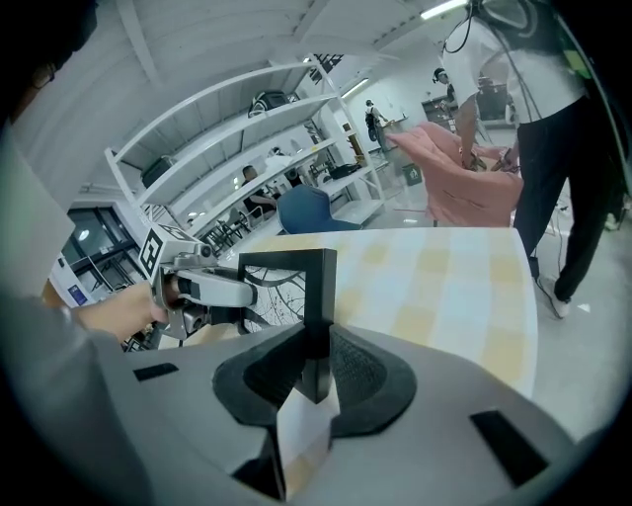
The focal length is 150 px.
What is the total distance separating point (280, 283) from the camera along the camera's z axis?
0.470 feet

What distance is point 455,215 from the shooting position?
675 millimetres

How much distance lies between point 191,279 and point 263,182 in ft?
3.643

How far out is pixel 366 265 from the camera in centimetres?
18.5

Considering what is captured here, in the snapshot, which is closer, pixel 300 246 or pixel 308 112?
pixel 300 246

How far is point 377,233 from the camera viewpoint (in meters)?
0.223

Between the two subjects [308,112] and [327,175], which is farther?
[327,175]

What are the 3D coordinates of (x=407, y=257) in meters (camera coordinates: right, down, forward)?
(0.103, 0.007, 0.158)

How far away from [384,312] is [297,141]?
198.05 inches

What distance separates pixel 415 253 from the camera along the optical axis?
0.155 meters

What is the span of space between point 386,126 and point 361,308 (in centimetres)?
569.6

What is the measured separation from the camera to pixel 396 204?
1847mm

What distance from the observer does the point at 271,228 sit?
1332 millimetres

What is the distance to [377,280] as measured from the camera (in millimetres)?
159

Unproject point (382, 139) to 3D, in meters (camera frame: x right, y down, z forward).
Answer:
(2.066, -3.575, 3.917)

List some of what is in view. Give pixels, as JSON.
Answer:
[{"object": "pink draped seat", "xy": [468, 199]}]

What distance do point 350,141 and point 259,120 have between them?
14.901 ft

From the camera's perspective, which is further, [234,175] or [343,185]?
[234,175]
